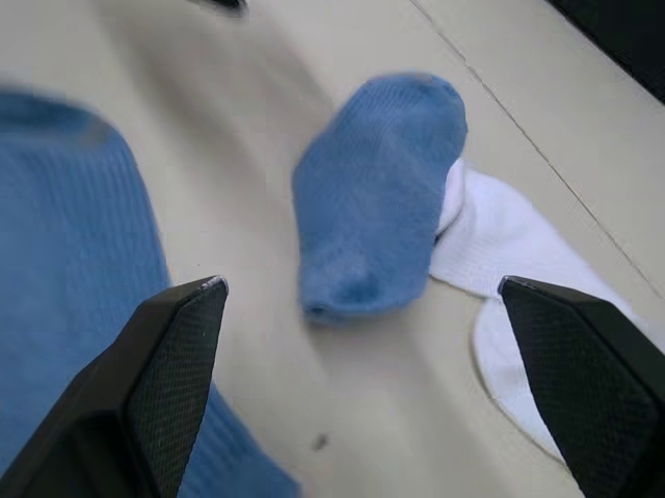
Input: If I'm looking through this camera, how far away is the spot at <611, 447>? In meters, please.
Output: 0.063
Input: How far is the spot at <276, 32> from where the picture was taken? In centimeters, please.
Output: 23.6
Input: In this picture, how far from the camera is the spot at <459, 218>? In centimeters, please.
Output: 20.7
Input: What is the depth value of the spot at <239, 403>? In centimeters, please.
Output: 13.6
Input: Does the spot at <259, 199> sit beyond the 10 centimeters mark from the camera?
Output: yep
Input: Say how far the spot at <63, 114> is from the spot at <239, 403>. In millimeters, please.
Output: 133
